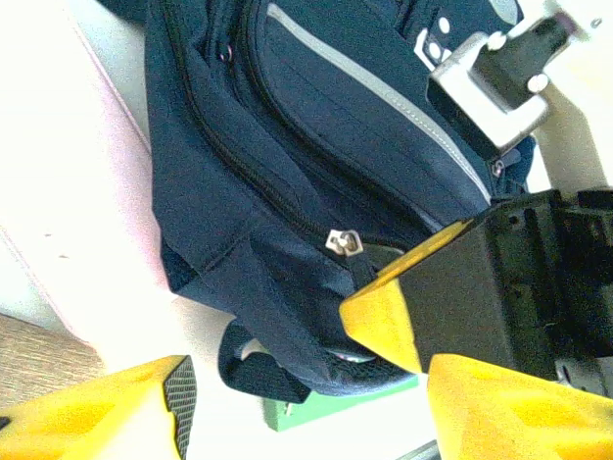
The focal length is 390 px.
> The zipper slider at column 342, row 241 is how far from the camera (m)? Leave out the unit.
0.179
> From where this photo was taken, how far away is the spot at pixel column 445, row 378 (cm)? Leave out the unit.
8.3
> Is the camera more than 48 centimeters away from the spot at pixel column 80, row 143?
nope
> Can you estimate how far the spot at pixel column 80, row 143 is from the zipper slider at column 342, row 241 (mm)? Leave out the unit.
154
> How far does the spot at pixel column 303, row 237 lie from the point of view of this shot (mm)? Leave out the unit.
189
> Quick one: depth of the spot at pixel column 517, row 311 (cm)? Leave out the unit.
12.9
